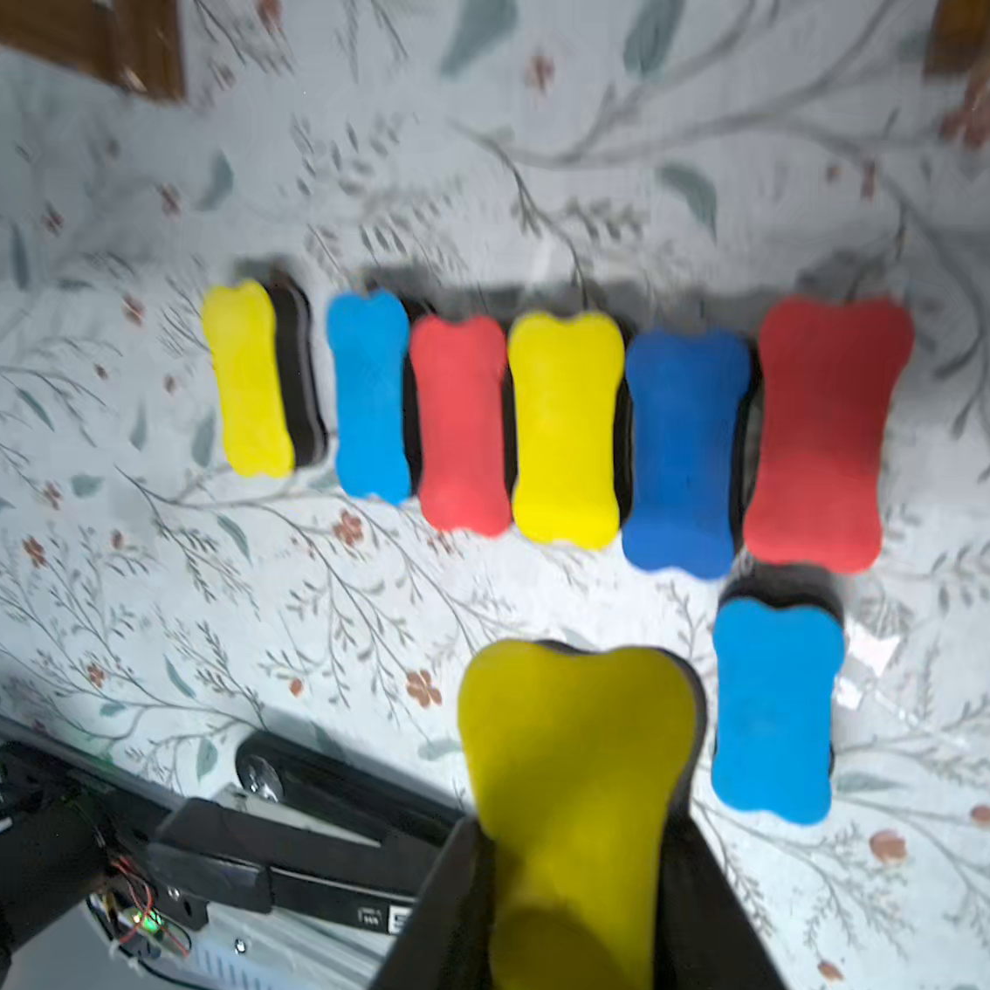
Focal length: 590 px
1. Looking at this photo, what's the depth of the yellow eraser at pixel <565, 354>? Answer in a sentence.
It's about 18.5 centimeters away.
2. Find the true width of the yellow eraser at pixel <565, 354>. Answer in a sentence.
My estimate is 3.3 centimeters.
3. how far the red eraser at pixel <832, 351> from the yellow eraser at pixel <565, 354>
Answer in a sentence.
My estimate is 7.8 centimeters.
